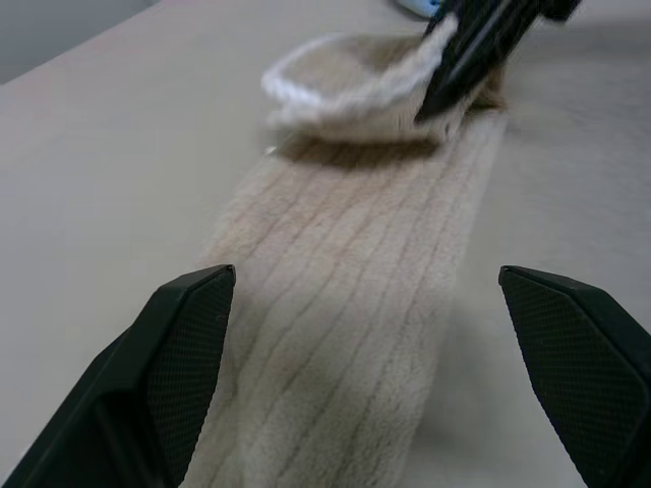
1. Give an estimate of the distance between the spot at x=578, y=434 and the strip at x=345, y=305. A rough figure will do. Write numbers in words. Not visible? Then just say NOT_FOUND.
Seven centimetres
